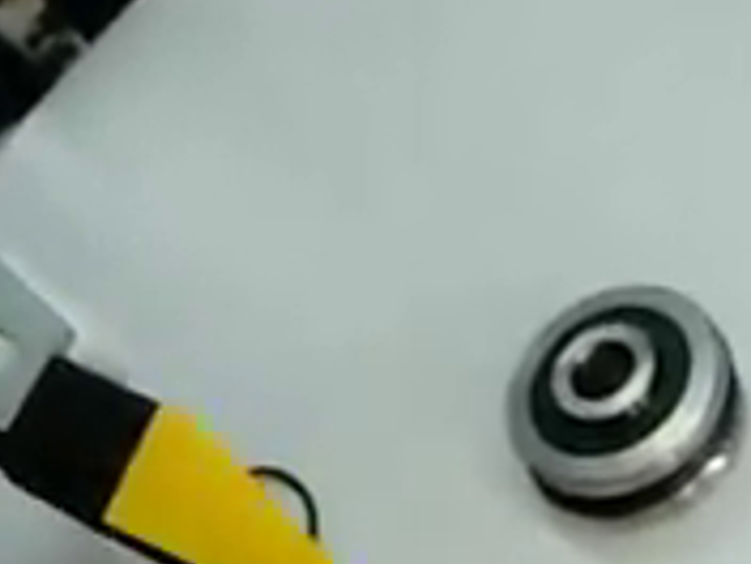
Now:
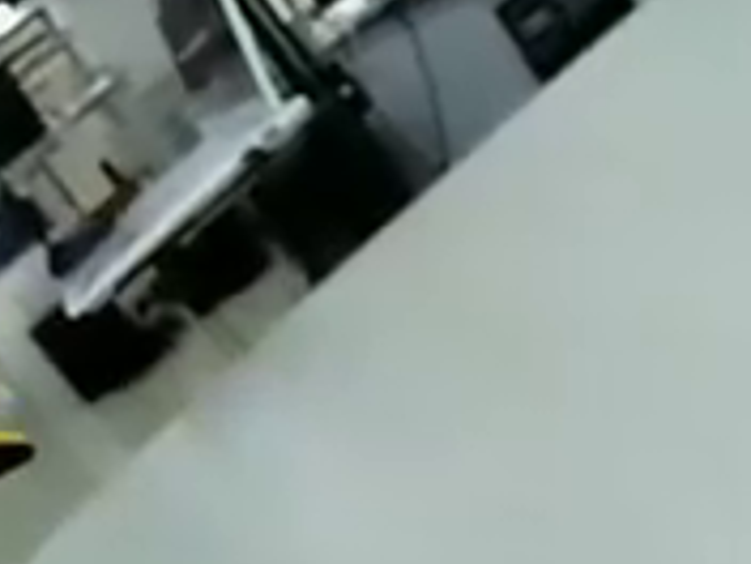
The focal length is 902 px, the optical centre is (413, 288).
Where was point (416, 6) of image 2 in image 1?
out of view
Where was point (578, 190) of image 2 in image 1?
out of view
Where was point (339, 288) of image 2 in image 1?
out of view
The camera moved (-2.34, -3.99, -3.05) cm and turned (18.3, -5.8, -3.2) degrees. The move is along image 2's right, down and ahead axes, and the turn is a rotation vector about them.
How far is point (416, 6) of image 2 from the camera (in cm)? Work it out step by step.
In image 1: out of view, so can't triangulate
Depth by eye ≈ 226.2 cm
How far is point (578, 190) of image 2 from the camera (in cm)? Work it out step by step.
In image 1: out of view, so can't triangulate
Depth by eye ≈ 55.9 cm
